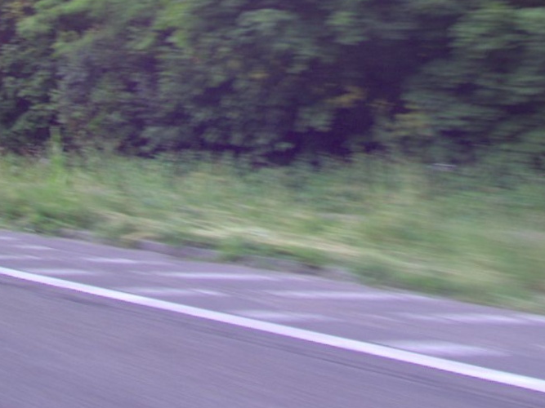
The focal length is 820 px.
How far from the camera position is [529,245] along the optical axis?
8215 mm

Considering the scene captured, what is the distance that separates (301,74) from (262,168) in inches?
136

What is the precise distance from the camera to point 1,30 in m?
21.2

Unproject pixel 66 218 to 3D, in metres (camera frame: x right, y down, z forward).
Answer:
(-3.12, 0.22, 12.19)

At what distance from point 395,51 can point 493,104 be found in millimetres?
1817

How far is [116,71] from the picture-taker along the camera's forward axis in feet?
65.2

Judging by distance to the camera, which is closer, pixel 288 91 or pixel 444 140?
pixel 444 140

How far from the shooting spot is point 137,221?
11575 millimetres

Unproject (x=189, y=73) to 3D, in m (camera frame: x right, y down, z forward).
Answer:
(-1.79, -2.71, 17.32)

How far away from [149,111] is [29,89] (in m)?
5.83

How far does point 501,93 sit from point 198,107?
6588 millimetres

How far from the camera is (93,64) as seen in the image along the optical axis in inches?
786

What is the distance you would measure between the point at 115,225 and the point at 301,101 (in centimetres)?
575

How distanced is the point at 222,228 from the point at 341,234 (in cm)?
171

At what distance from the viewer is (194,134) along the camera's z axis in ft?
59.8

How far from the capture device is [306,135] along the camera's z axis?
19.6 m

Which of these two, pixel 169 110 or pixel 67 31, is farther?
pixel 67 31

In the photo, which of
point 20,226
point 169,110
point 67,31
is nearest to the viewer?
point 20,226

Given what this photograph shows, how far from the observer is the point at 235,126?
712 inches

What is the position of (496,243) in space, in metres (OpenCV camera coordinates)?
(2.31, 0.38, 8.86)

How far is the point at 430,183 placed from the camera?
13951mm

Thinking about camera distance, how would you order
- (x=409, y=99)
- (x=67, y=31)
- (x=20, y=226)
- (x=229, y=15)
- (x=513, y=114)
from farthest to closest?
(x=67, y=31) → (x=229, y=15) → (x=409, y=99) → (x=513, y=114) → (x=20, y=226)

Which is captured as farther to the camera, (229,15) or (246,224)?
(229,15)
